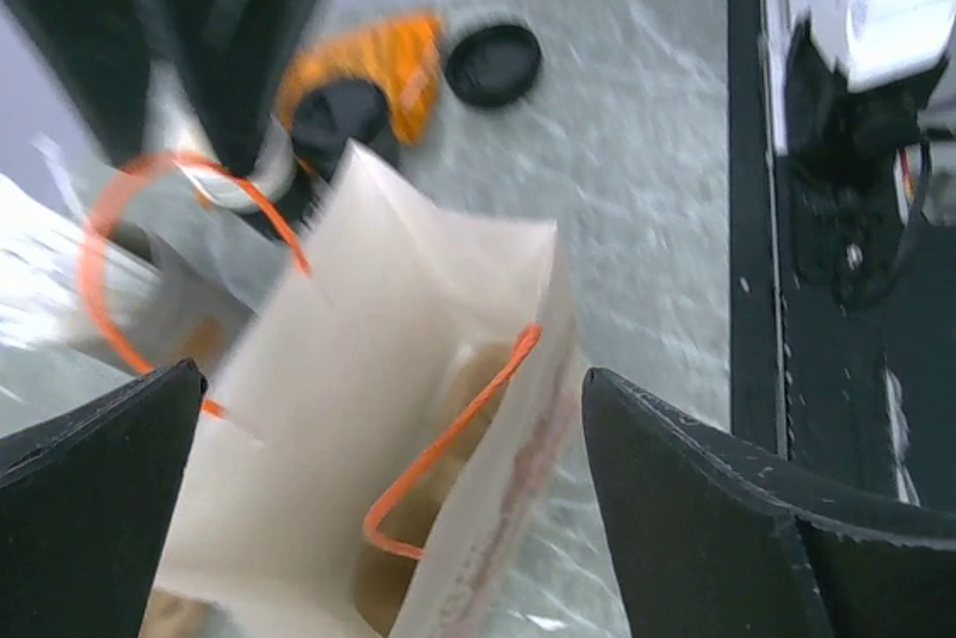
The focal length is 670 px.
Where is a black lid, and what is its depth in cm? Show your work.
Position in the image: (494, 63)
Endpoints: (451, 87), (538, 44)
Span in pixels = sqrt((538 - 451)^2 + (87 - 44)^2) = 97 px
Real span ≈ 9.0 cm
Distance = focal length * real span / span in pixels = 670 * 9.0 / 97 = 62.2 cm
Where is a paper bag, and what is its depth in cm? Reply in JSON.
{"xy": [332, 390], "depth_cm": 37.2}
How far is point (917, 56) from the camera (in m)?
0.38
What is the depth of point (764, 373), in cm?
48.2
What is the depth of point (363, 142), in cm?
53.0
